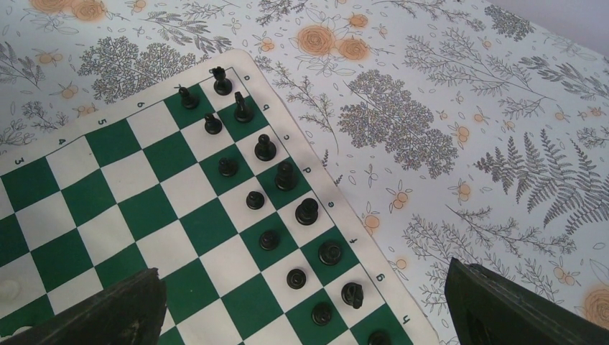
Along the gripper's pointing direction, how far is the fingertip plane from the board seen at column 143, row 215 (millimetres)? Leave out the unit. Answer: 144
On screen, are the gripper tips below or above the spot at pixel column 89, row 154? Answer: below
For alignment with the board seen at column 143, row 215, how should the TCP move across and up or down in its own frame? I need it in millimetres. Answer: 143 left; 71 down
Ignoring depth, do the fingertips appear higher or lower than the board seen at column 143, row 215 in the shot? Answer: lower
